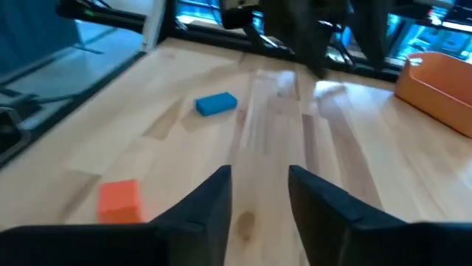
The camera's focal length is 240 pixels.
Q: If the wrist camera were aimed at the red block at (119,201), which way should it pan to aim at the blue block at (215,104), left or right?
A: right
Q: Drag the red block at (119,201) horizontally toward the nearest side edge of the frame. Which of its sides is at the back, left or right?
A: right
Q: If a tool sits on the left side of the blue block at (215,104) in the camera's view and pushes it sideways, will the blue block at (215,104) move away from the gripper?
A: no
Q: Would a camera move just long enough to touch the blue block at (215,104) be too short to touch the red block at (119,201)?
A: no
